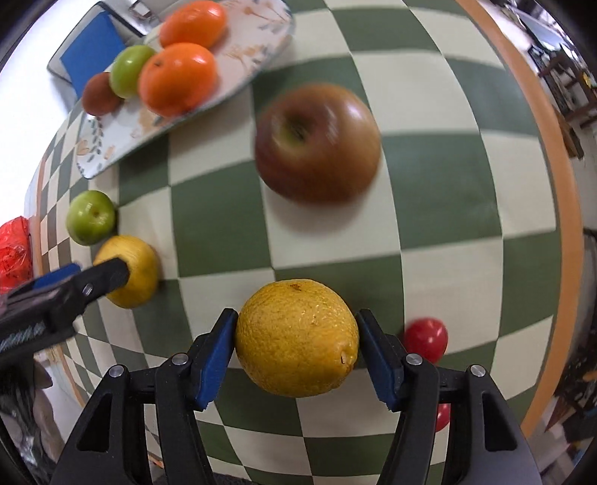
- Which object, the spot at pixel <219, 268> or the spot at pixel <274, 184>, has more distance to the camera?
- The spot at pixel <219, 268>, by depth.
- Is the spot at pixel <453, 357> less than 20 cm out from the lens?
- yes
- What depth does the camera see the spot at pixel <304, 376> at?
- Estimated at 8.1 cm.
- So how far away from us is the spot at pixel <187, 285> in this picture?
- Estimated at 15.9 cm.
